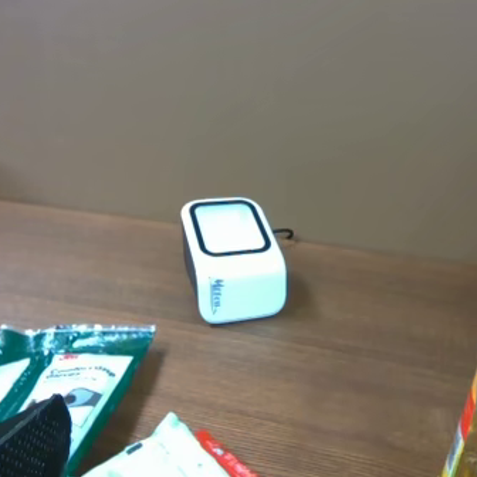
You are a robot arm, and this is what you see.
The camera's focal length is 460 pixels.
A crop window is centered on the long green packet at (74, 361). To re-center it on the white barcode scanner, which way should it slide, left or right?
right
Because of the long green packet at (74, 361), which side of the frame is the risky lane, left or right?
left
